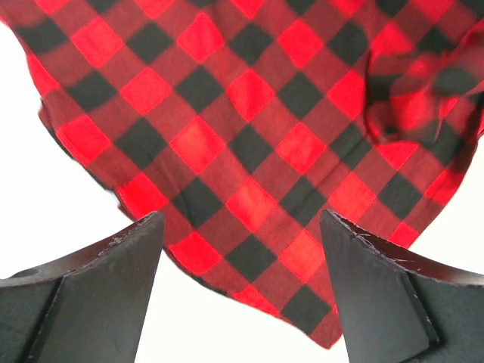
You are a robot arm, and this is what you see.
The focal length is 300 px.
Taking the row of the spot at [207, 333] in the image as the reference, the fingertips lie above it.
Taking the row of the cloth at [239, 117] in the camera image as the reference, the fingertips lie below it.
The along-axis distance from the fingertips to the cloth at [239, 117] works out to 6 in.
